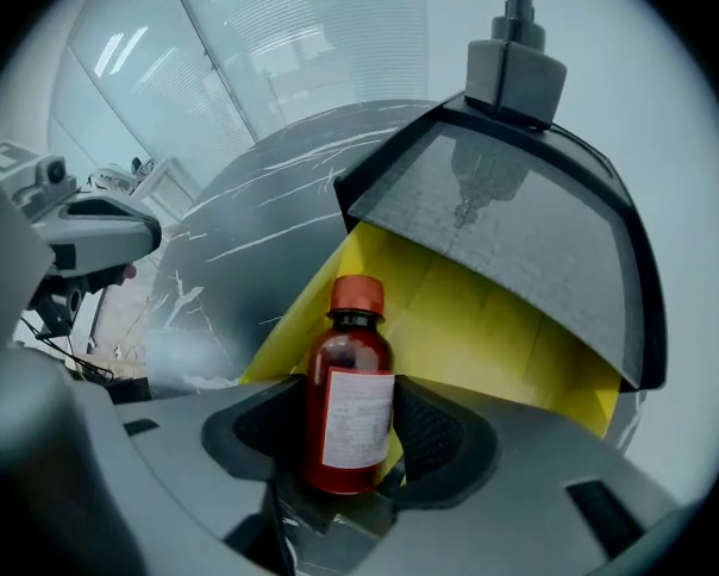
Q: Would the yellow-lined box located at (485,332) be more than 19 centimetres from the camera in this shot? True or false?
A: false
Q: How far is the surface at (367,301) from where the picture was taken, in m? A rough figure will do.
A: ~0.09 metres
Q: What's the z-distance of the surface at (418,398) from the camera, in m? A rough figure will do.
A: ~0.06 metres
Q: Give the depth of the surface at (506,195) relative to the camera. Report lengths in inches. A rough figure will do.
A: ~3 inches
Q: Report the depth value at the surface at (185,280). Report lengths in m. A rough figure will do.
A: ~0.18 metres
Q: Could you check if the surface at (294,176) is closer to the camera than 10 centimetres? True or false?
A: false
